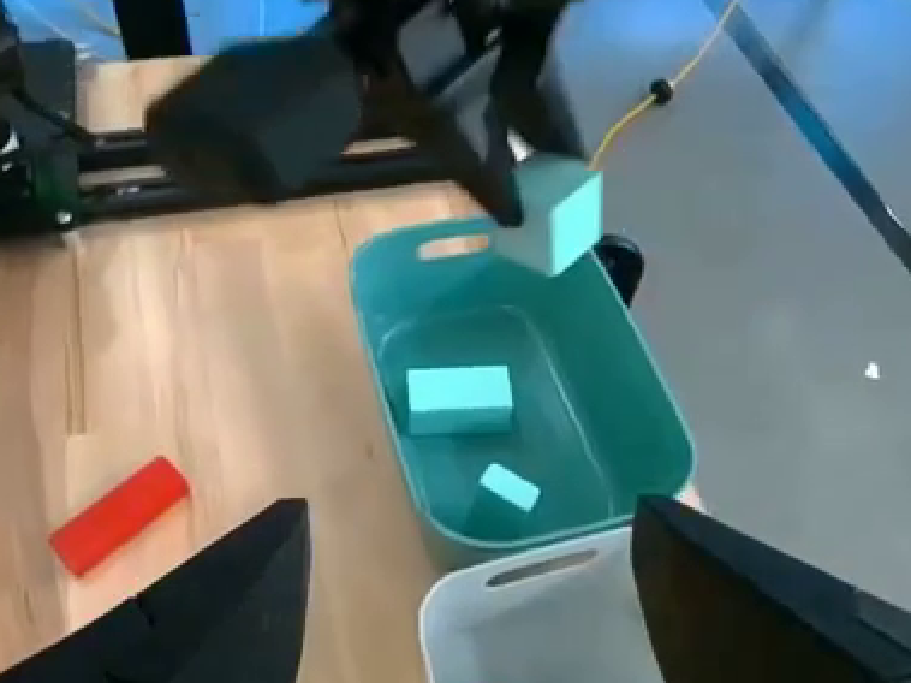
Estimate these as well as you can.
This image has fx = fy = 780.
Sliding the light teal block seen at column 457, row 395 over to the red block seen at column 111, row 523 would move it in the image in this vertical direction: down.
compared to the red block seen at column 111, row 523, the light teal block seen at column 457, row 395 is more to the right in this shot.
